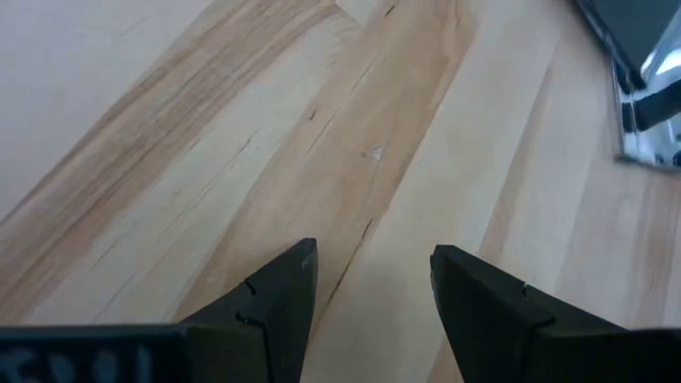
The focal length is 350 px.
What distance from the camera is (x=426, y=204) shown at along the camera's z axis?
0.141m

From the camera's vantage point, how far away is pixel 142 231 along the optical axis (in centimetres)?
10.0

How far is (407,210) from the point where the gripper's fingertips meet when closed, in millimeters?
35

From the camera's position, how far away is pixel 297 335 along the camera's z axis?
8.1 centimetres

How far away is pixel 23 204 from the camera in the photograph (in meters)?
0.088

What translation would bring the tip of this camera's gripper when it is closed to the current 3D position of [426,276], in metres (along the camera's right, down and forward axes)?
(0.022, 0.013, 0.026)

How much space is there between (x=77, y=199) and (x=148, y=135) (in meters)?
0.026

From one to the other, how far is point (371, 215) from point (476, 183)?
0.053 meters

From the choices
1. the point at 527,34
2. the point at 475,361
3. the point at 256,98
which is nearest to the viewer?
the point at 475,361

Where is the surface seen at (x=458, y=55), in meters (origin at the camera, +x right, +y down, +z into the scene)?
(0.055, -0.066, 0.163)

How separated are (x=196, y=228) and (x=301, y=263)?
0.042 m

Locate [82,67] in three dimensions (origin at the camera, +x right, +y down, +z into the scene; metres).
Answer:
(-0.077, -0.037, 0.100)

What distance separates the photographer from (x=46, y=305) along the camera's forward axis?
0.087m

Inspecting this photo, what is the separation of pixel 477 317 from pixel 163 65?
118 millimetres

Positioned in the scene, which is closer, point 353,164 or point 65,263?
point 65,263

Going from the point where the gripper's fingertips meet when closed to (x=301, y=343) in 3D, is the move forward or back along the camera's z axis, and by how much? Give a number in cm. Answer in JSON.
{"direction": "back", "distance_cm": 2.3}

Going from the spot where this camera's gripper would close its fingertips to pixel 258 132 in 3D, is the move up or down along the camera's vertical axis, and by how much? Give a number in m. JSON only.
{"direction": "up", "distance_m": 0.041}

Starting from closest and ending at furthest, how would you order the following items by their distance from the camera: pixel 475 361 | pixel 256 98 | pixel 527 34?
pixel 475 361 < pixel 256 98 < pixel 527 34

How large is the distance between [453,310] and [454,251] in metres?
0.016

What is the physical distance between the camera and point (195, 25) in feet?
0.392

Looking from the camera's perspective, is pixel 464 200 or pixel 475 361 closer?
pixel 475 361

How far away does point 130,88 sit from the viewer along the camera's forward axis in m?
0.105

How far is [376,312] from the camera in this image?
4.93 inches

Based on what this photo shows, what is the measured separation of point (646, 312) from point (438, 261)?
0.524 feet

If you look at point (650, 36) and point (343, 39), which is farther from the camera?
point (650, 36)

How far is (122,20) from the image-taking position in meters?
0.108

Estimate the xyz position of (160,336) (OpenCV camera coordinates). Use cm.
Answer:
(-1.8, 1.4, 3.4)
